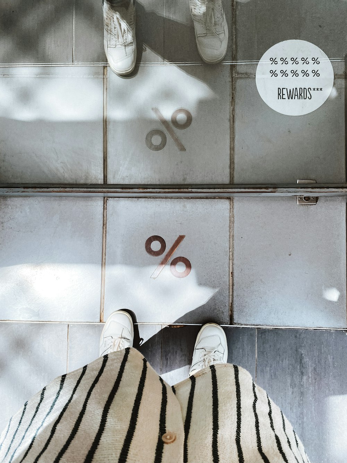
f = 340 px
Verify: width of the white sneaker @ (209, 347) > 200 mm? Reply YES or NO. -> NO
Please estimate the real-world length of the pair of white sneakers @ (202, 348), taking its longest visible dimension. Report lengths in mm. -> 363
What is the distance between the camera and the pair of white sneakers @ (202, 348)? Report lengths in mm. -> 982
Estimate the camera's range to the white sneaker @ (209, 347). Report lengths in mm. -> 973
